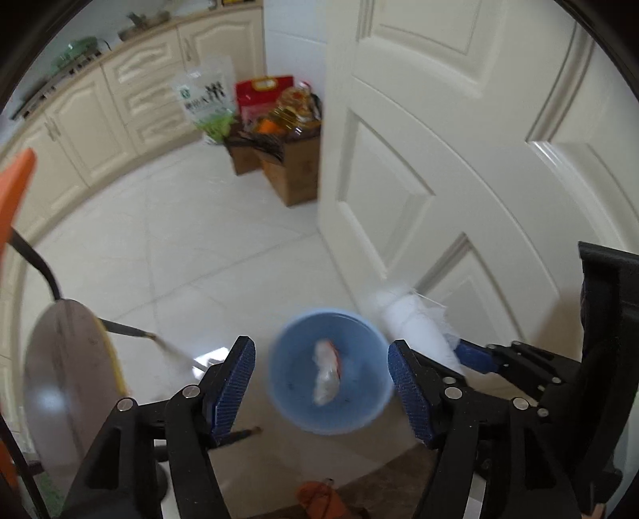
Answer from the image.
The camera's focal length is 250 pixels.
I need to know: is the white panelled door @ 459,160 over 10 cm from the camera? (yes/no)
yes

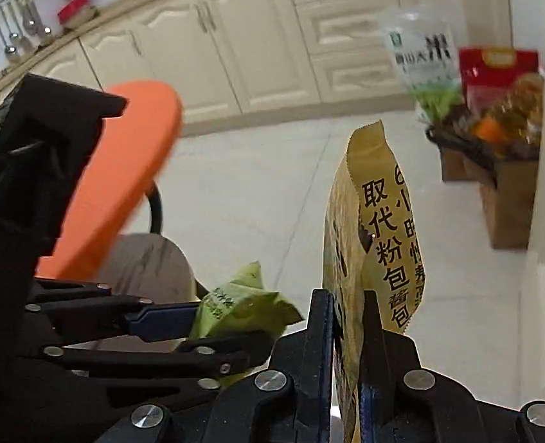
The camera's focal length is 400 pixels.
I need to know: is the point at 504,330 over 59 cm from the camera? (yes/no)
yes

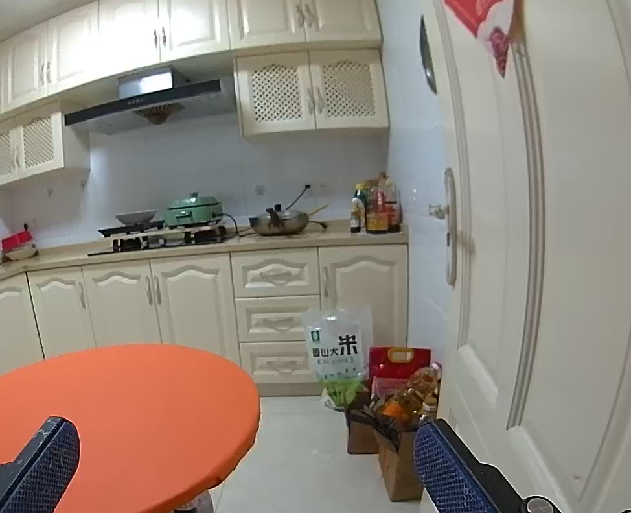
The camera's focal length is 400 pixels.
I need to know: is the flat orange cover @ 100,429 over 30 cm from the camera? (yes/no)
yes

